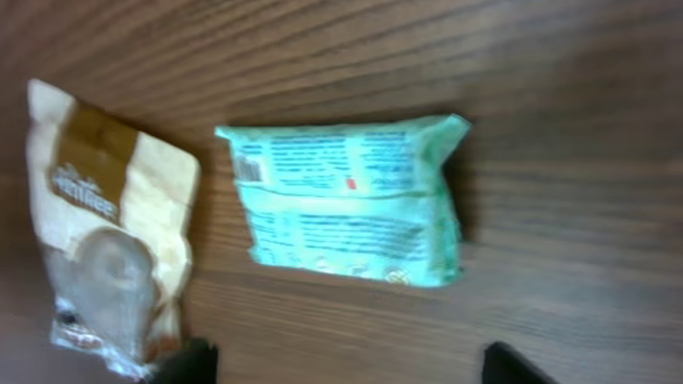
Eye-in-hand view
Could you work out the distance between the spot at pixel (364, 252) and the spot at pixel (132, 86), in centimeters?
about 17.3 centimeters

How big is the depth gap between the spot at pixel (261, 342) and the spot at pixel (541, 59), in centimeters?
about 14.3 centimeters

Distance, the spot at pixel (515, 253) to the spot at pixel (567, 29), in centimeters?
about 9.4 centimeters

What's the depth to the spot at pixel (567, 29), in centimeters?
about 15.2 centimeters

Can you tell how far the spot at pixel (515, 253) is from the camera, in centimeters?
about 19.2 centimeters

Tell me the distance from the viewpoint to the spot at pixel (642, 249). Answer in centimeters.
about 16.7 centimeters

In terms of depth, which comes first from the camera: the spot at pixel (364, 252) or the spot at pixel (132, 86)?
the spot at pixel (364, 252)

